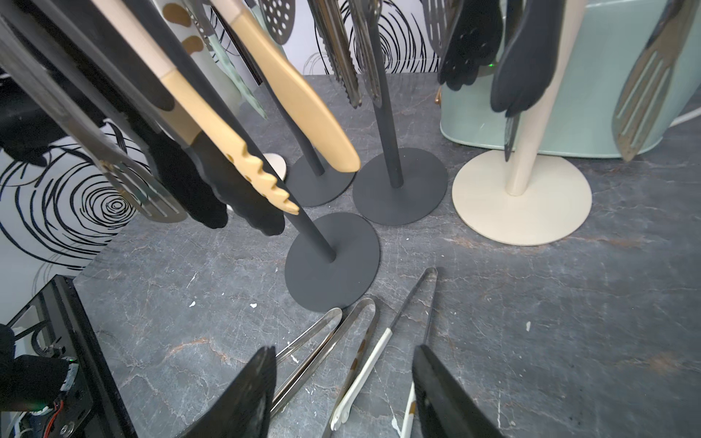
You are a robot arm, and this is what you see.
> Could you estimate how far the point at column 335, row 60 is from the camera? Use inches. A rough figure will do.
8 inches.
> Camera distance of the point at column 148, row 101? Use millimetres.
120 millimetres.
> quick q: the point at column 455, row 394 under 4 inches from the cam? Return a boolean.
True
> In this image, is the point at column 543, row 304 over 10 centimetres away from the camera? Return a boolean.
True
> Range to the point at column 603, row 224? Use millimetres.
253 millimetres.
